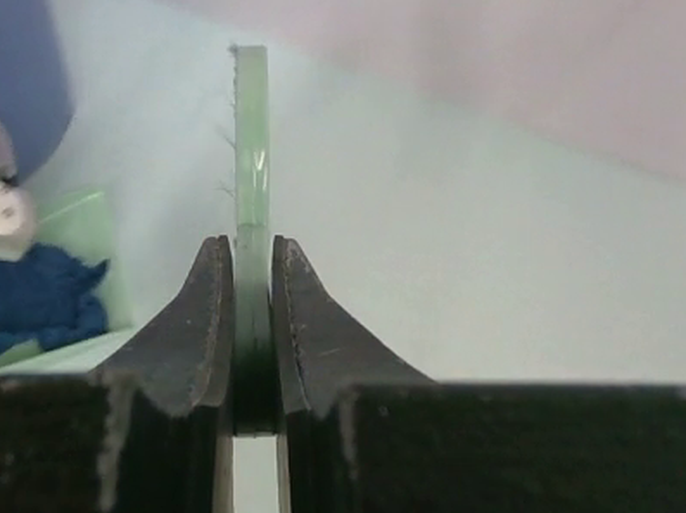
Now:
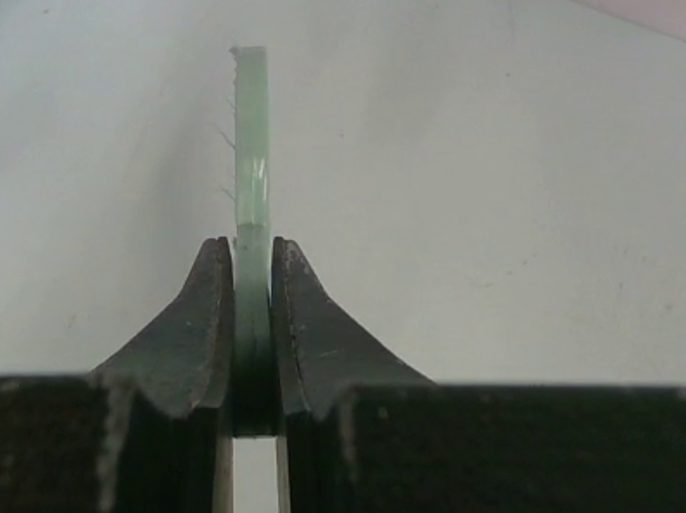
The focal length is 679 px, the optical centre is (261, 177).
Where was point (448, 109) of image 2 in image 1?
[493, 263]
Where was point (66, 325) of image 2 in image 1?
hidden
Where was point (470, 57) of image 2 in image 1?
[514, 211]
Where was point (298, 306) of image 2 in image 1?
on the gripper
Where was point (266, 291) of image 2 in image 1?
on the gripper
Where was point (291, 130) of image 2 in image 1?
[341, 283]
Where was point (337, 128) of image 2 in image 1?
[386, 281]
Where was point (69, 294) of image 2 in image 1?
hidden
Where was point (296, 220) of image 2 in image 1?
hidden
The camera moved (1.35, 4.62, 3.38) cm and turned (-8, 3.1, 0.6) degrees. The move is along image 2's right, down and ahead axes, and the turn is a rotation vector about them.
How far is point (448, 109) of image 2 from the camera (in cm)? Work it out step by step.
In image 1: (493, 263)
Lens distortion: small
With the camera's turn undone = (493, 263) rotated by (8, -3.1, -0.6) degrees = (451, 165)
Disparity in y = 165 − 109 = 56 px
Pixels from centre = 165 − 177 = -12 px
Depth = (focal length × move down − pixels from centre × move ahead) / disparity = (679 × 4.62 − (-12) × 3.38) / 56 = (3136.98 − (-40.56)) / 56 = 3177.54 / 56 = 56.7 cm
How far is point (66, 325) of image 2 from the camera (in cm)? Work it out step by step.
In image 1: hidden, so can't triangulate
Estimated depth ≈ 47.5 cm
